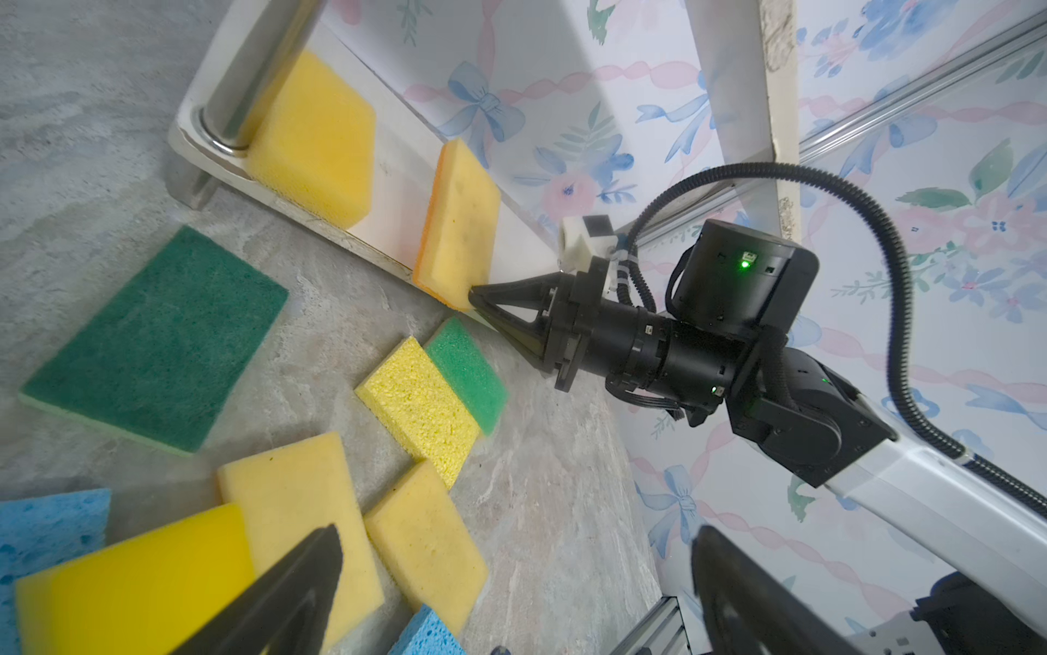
Q1. A guess about which side of the green sponge at (143, 376) the bright yellow sponge at (405, 392) is on turned out incorrect. Which side was guessed, left or right?
A1. left

Q2. If a radar at the camera scanned the scene, which of the green sponge at (143, 376) or the bright yellow sponge at (405, 392) would give the longer echo delay?
A2. the bright yellow sponge

Q3. In this photo, which way should my eyes move to go from the green sponge at (143, 376) to the pale yellow sponge at (311, 153), right or left?
A3. right

Q4. Reading the image from its top edge downward, does the green sponge at (143, 376) come before the pale yellow sponge at (311, 153)?
A4. no

